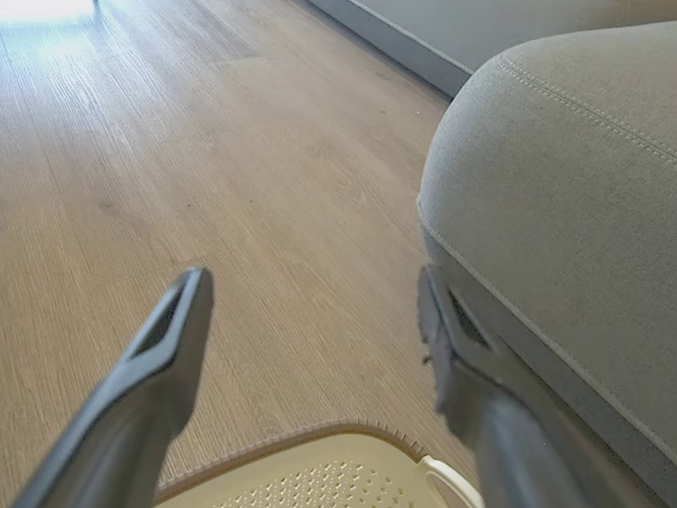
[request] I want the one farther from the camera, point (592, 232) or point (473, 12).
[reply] Point (473, 12).
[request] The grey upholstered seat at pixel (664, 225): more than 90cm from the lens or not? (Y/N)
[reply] N.
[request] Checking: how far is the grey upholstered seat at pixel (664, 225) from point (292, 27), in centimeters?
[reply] 121.6cm.
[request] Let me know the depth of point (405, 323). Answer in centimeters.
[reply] 70.1cm.
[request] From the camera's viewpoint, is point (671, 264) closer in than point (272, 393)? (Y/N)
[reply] Y.
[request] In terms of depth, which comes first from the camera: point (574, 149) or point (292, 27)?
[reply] Point (574, 149).
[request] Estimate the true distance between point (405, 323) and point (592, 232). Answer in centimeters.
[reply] 29.2cm.
